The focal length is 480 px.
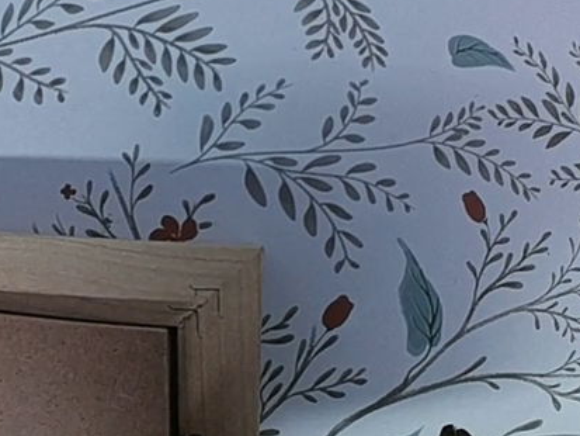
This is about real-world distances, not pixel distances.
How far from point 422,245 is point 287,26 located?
7.3 cm

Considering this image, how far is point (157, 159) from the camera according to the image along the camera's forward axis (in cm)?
12.5

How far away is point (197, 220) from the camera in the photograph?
0.125m

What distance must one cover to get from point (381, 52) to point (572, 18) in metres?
0.078

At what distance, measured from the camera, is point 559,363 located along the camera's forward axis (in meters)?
0.134

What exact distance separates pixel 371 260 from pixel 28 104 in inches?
4.23

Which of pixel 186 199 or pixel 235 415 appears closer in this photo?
pixel 235 415

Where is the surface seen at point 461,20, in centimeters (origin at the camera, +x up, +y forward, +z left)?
(6.2, 13.5, -5.4)

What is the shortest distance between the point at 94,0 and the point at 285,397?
127 millimetres

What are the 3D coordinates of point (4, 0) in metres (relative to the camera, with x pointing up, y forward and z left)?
(0.068, 0.122, 0.090)

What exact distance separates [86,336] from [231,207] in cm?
5.2

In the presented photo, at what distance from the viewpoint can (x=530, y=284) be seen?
0.439 ft

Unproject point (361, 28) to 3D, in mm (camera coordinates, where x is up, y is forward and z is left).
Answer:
(55, 132, -21)

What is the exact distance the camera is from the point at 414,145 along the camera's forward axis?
5.20 inches

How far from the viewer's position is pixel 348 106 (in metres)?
0.131

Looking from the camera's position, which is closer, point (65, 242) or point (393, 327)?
point (65, 242)

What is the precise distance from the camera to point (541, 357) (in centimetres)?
13.3

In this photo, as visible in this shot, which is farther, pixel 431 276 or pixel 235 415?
pixel 431 276

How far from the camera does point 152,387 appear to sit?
0.116 meters

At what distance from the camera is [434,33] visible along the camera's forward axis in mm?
134

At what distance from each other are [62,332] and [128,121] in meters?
0.059
